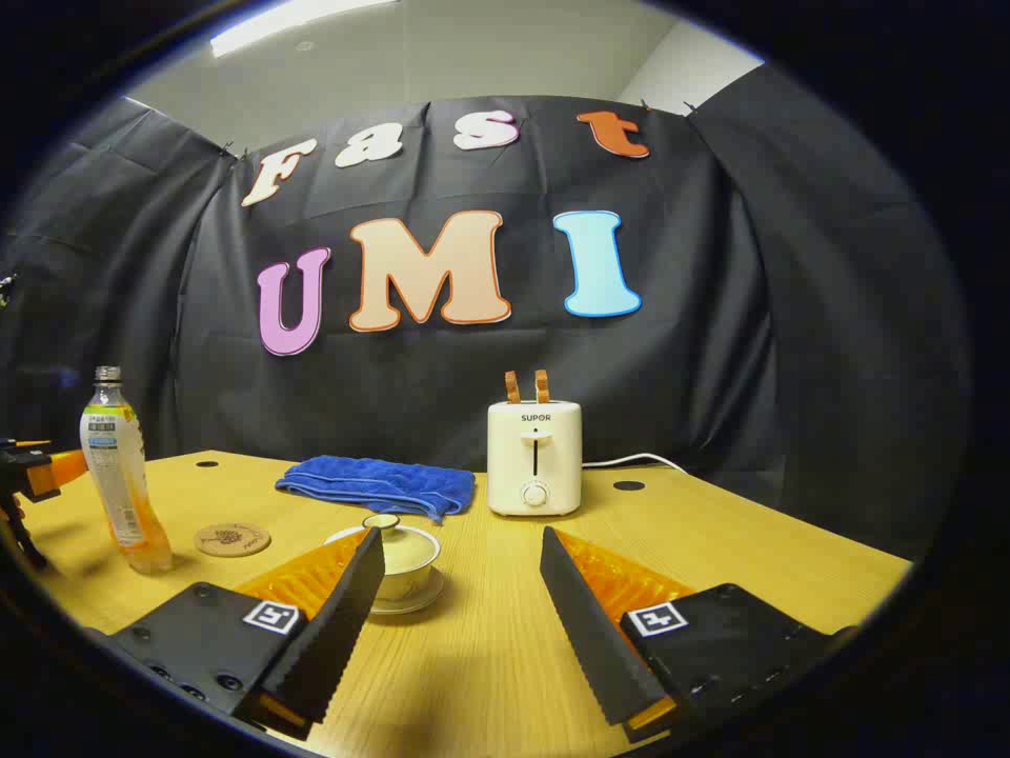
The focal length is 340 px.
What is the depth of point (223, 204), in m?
0.834
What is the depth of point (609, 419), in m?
0.660
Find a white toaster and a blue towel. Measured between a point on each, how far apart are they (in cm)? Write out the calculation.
White toaster: at (533, 487), depth ≈ 41.2 cm
Blue towel: at (398, 487), depth ≈ 49.5 cm
Difference across the image ≈ 19.6 cm
Depth difference = 49.5 - 41.2 = 8.3 cm
Straight-line distance = √(difference across the image² + depth difference²) = √(19.6² + 8.3²) = 21.3 cm
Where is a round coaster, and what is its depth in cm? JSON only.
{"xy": [229, 540], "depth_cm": 27.4}
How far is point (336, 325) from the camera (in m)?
0.771
